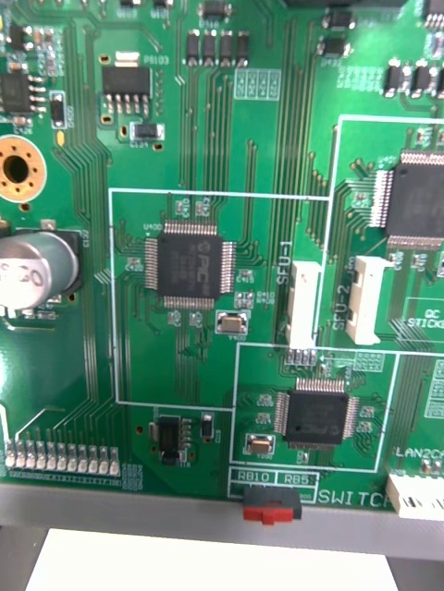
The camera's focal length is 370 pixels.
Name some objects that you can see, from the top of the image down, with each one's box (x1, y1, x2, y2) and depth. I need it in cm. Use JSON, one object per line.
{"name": "green circuit board", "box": [0, 0, 444, 511], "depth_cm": 5.5}
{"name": "gray bar", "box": [0, 485, 444, 561], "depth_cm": 6.9}

